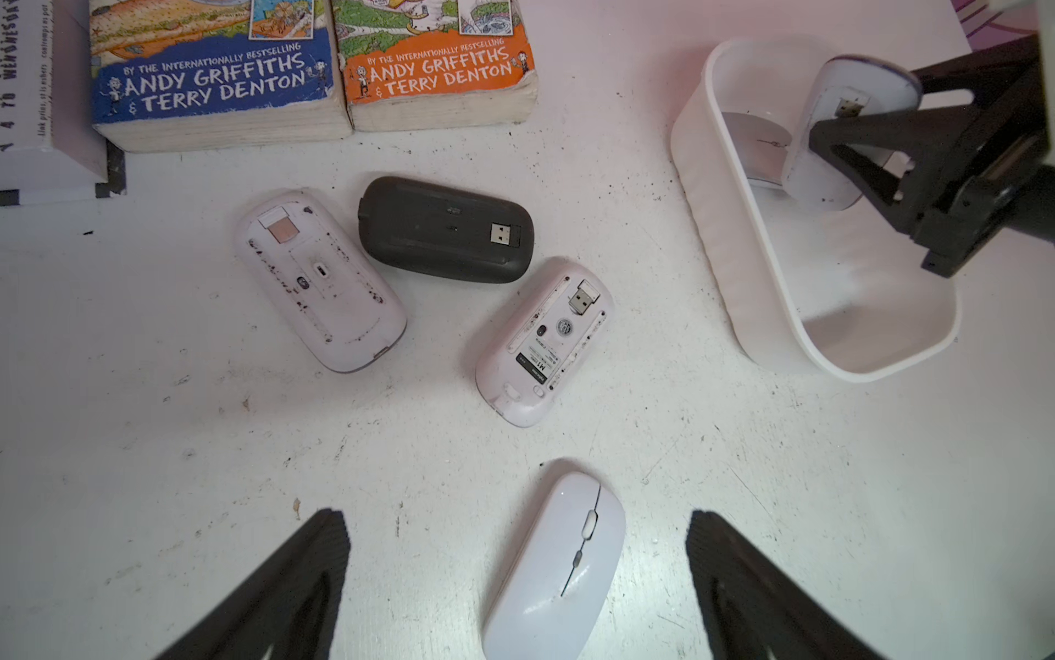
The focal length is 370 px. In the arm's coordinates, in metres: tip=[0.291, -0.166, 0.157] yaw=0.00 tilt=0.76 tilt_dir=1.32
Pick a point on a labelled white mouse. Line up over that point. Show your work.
Labelled white mouse: pixel (342, 308)
Spot straight below the gripper: (475, 470)
Error right in the picture ~ -0.081 m
Error up in the picture ~ 0.086 m
Picture right, in the arm's axes = (cos(yaw), sin(yaw)) = (cos(0.00), sin(0.00)) = (1.000, 0.000)
Picture up, in the arm's axes = (-sin(yaw), cos(yaw)) = (0.000, 1.000)
Move = error right * picture right + error up * picture up = -0.081 * (1.000, 0.000) + 0.086 * (0.000, 1.000) = (-0.081, 0.086) m
Target = tip + move = (0.291, -0.166) + (-0.081, 0.086) = (0.210, -0.080) m
Length of the move = sqrt((-0.081)**2 + 0.086**2) = 0.118 m
Lined up before moving (within 0.02 m)? 0.118 >= 0.02, so no
